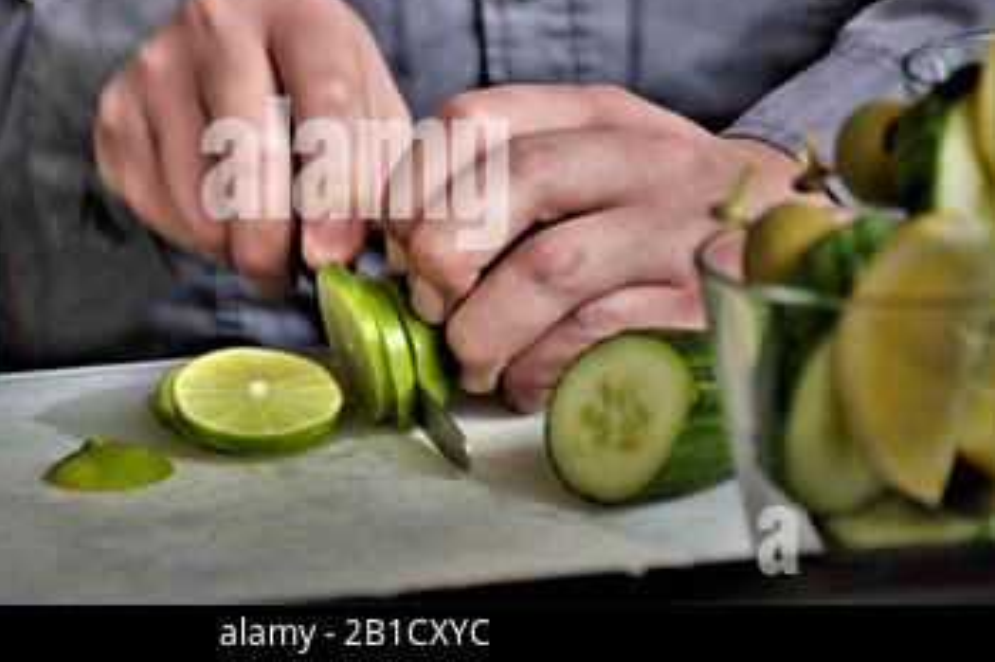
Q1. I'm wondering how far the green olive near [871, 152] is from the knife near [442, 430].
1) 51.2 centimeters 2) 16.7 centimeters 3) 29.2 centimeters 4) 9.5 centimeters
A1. 2

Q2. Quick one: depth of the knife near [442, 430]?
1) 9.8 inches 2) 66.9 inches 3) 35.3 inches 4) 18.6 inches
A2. 3

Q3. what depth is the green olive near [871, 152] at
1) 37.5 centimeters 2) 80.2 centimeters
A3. 2

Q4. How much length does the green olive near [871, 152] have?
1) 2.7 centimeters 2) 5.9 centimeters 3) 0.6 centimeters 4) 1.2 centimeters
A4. 1

